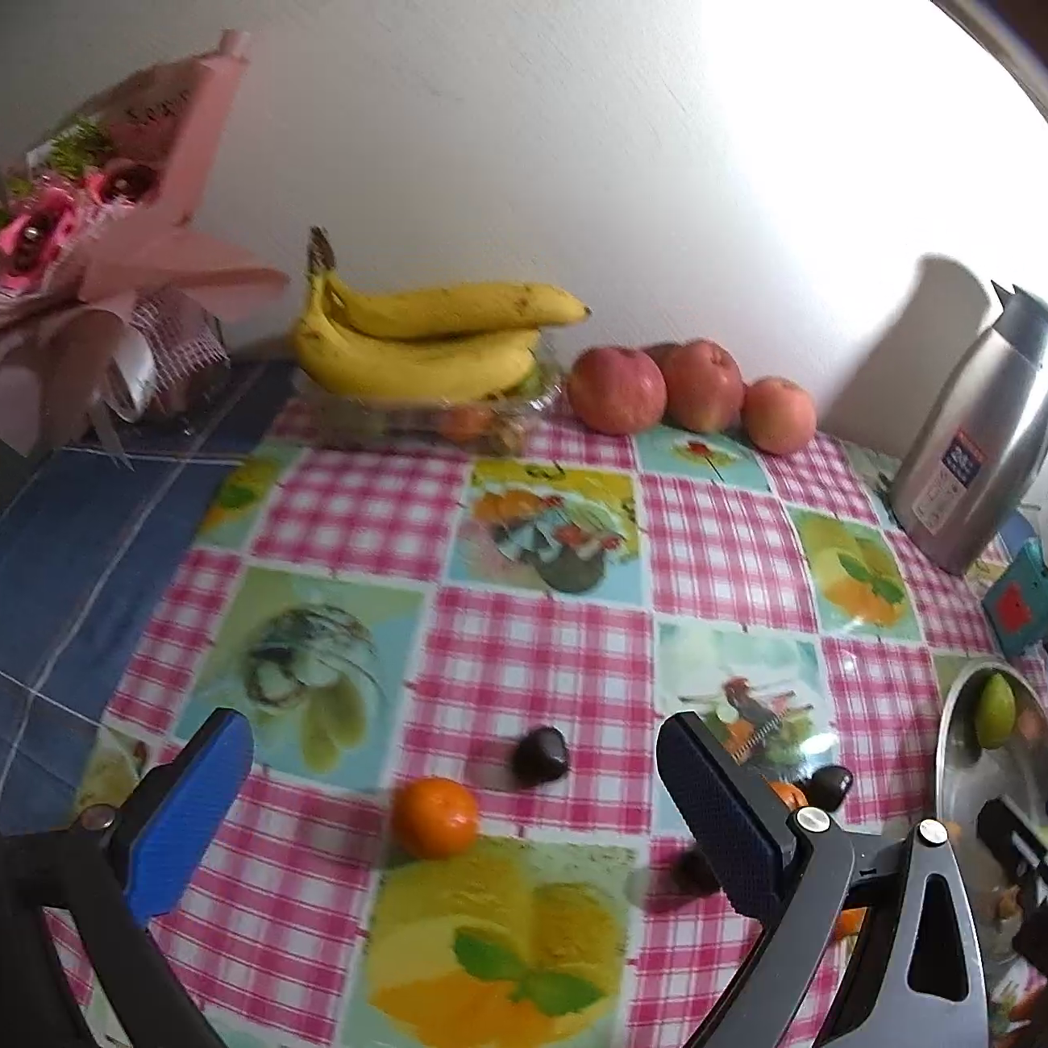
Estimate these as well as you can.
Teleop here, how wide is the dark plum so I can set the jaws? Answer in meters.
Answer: Roughly 0.028 m.
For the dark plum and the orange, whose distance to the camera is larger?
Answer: The dark plum.
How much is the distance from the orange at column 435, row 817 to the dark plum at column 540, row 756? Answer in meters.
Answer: Roughly 0.055 m.
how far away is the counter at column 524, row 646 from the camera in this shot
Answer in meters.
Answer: Roughly 0.257 m.
